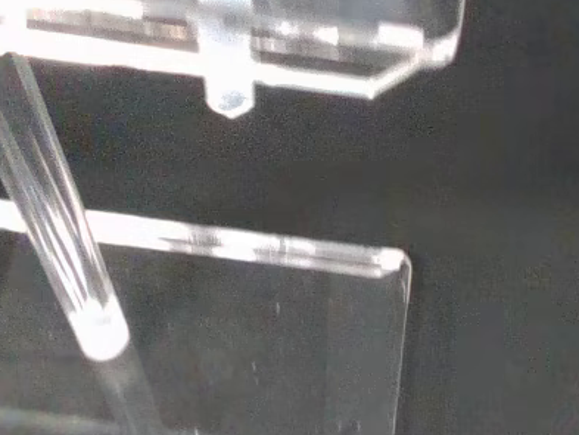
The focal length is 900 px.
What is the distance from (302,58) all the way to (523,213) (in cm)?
22.4

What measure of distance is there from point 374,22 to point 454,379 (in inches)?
7.58

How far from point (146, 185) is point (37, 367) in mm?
82

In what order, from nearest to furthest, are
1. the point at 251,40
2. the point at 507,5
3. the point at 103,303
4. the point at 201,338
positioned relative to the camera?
the point at 251,40 < the point at 103,303 < the point at 201,338 < the point at 507,5

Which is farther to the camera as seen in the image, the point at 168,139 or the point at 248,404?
the point at 168,139

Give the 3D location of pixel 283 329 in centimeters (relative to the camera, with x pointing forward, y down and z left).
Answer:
(31.1, 3.9, 0.2)

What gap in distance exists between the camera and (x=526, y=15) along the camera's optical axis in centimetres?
40.2

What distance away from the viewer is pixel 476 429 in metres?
0.290

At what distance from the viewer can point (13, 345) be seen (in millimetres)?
311

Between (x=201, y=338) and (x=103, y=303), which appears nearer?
(x=103, y=303)

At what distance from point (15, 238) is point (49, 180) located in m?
0.111

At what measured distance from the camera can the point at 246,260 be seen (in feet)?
1.076

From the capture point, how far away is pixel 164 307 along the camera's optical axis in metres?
0.318

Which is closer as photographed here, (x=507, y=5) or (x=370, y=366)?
(x=370, y=366)

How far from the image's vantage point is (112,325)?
29.5 centimetres

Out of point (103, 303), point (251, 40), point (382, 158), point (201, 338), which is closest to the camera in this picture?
point (251, 40)

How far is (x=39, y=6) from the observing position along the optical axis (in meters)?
0.140

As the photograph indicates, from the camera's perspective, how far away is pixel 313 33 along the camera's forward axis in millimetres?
132

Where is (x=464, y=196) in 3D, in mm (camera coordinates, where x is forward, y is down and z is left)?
(344, -8, -68)

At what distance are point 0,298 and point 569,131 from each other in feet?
0.742

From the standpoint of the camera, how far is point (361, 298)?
318 millimetres

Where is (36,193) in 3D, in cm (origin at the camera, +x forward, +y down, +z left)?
(23.6, -0.6, 6.4)

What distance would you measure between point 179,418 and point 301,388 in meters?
0.040
